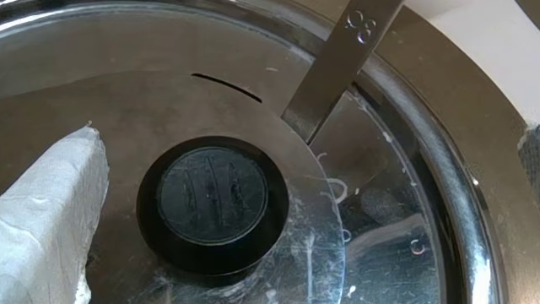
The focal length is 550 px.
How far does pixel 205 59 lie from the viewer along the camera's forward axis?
21.4cm

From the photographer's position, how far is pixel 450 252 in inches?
7.13

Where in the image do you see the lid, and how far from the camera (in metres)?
(402, 269), 0.178 metres

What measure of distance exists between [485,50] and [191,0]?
126 mm

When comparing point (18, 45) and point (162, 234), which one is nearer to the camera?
point (162, 234)

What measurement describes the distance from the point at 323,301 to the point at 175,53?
0.358ft

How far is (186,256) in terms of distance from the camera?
0.516 feet

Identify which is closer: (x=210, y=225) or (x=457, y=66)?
(x=210, y=225)

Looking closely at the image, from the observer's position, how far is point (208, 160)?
0.17 m

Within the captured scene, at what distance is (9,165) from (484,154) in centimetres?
16.7

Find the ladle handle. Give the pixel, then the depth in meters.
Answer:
[376,16], 0.169 meters

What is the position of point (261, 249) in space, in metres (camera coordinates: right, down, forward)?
(-0.002, 0.029, 0.161)

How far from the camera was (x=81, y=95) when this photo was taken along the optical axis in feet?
0.65

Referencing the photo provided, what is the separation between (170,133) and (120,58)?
3.9cm

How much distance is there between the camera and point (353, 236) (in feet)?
0.60

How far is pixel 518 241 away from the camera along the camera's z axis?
0.18 meters

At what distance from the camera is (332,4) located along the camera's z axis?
0.753 ft

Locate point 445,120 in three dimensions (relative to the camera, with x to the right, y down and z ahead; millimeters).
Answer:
(66, -12, 208)

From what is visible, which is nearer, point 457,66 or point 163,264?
point 163,264
